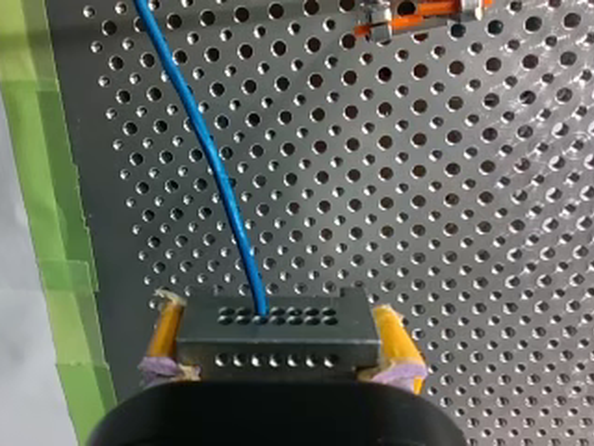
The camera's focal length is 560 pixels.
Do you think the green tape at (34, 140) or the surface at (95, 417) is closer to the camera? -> the green tape at (34, 140)
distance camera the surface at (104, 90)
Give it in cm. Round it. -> 35 centimetres
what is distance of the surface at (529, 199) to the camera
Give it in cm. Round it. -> 36 centimetres
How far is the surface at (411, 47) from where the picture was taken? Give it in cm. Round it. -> 33 centimetres
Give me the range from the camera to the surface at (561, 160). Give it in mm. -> 347 millimetres
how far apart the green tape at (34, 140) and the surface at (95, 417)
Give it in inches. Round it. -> 9 inches
